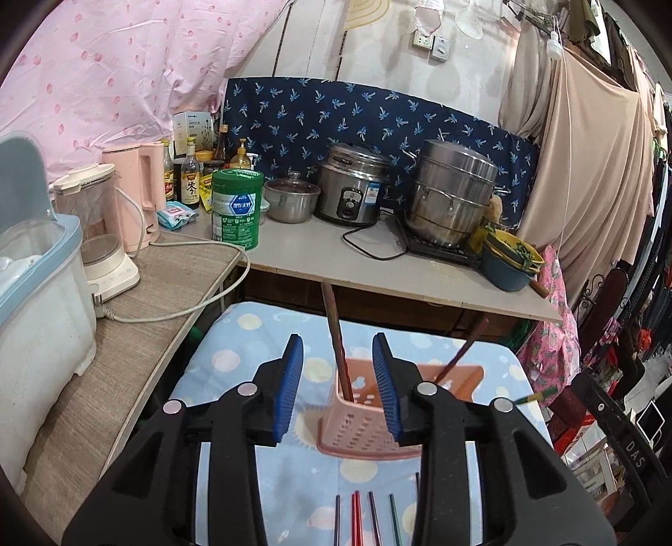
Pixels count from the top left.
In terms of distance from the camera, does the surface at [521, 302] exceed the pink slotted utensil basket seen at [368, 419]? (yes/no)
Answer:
yes
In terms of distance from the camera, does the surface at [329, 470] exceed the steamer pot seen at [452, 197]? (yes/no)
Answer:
no
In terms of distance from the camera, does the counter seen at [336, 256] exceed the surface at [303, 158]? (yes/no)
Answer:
no
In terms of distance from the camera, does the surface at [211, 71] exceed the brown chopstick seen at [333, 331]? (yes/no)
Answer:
yes
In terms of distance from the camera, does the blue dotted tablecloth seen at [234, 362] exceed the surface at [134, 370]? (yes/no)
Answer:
yes
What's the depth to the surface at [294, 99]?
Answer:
Depth: 34.4 inches.
